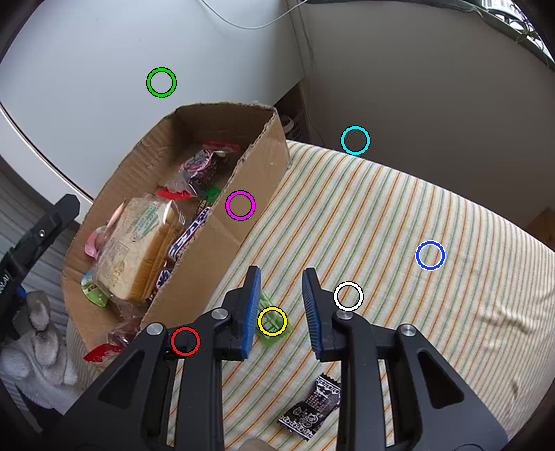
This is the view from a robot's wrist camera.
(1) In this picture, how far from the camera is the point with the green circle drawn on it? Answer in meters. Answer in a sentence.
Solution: It's about 0.250 m away.
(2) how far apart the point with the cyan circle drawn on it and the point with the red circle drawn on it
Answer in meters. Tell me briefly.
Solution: About 0.742 m.
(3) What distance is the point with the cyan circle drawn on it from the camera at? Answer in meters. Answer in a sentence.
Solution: The camera is 0.665 m from the point with the cyan circle drawn on it.
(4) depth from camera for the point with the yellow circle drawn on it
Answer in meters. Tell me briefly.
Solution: Approximately 0.140 m.
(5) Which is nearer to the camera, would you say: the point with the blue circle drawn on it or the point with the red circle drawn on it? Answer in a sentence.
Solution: The point with the red circle drawn on it is nearer the lens.
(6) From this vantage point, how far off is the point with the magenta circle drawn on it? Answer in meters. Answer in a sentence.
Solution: It's about 0.151 m away.
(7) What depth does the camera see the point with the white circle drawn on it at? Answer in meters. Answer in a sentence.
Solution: The point with the white circle drawn on it sits about 0.140 m away.
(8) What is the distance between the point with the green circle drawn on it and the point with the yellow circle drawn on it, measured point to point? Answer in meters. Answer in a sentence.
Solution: The distance is about 0.358 m.
